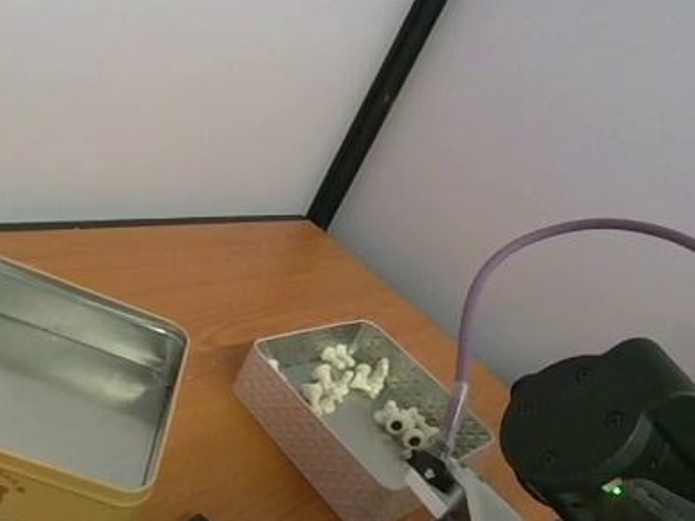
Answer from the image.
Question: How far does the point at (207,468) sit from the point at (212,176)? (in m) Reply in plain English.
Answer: Around 0.443 m.

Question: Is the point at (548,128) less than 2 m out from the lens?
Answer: yes

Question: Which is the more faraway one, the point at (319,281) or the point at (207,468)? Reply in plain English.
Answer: The farther one is the point at (319,281).

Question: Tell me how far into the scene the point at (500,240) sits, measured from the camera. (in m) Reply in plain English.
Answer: Its depth is about 0.916 m.

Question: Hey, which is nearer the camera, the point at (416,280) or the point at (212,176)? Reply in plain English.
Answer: the point at (212,176)

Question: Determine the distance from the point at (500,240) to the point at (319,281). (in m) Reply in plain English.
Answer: 0.243 m or so.

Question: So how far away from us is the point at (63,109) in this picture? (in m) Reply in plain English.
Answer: The point at (63,109) sits about 0.642 m away.

